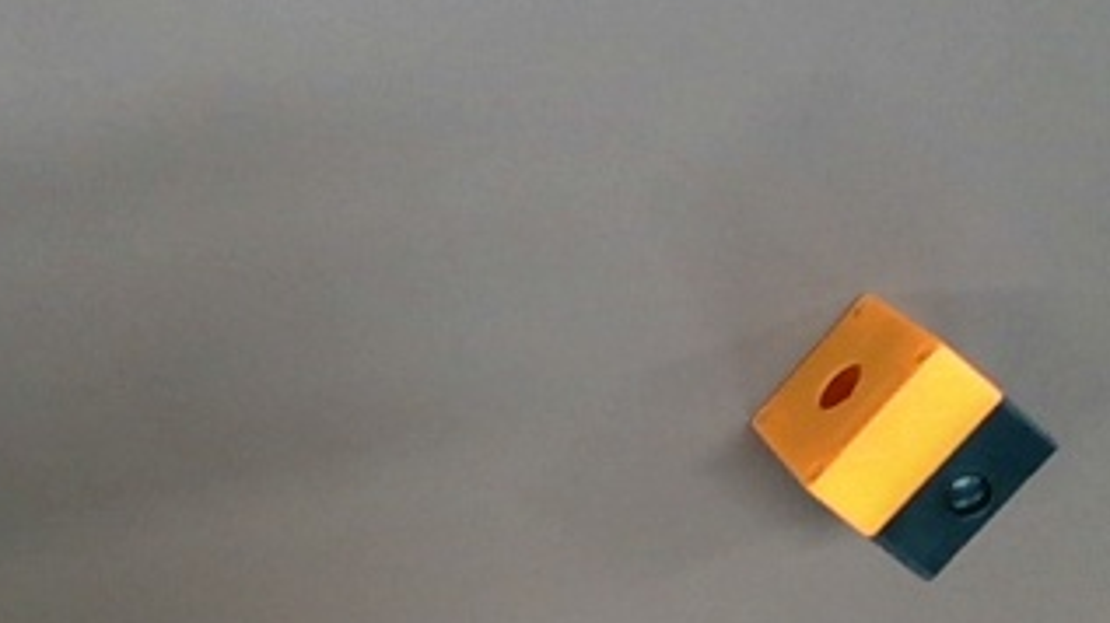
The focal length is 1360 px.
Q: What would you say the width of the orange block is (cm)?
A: 7.2 cm
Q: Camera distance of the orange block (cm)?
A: 49.6 cm
